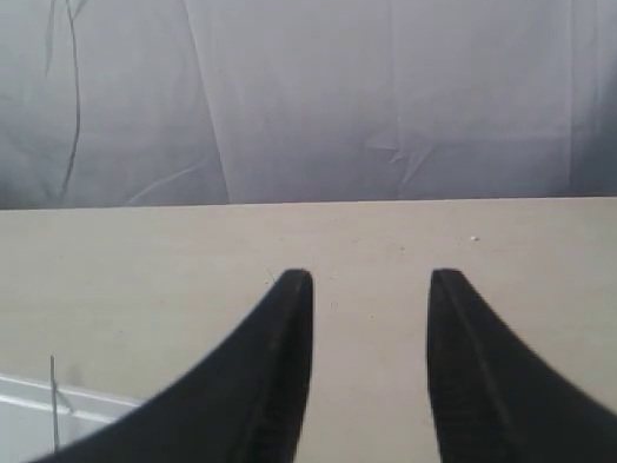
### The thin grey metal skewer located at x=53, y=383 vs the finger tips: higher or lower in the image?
lower

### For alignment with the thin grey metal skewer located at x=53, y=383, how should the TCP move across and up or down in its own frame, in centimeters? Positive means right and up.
(-24.1, -24.5)

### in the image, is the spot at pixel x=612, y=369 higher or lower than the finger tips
lower

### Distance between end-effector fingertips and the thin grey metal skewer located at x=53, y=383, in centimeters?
42.9

